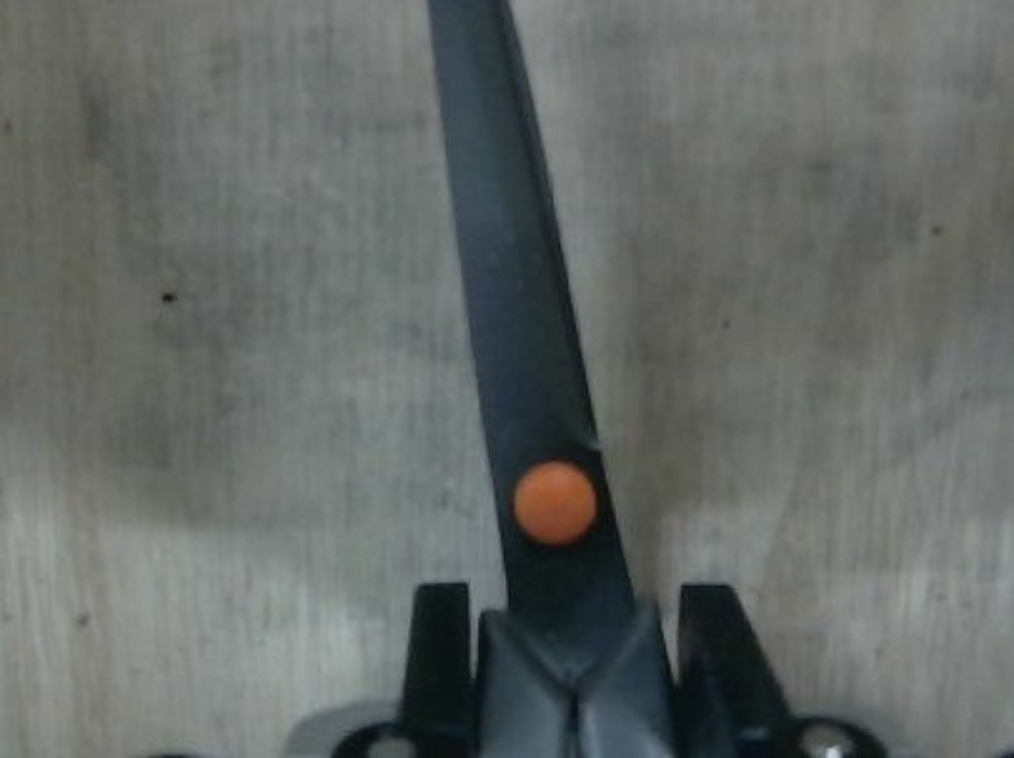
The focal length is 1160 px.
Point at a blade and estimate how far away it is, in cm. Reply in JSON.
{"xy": [569, 594], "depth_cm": 14.0}
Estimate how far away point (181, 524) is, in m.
0.158
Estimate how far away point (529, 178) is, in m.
0.140
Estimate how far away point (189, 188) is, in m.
0.152
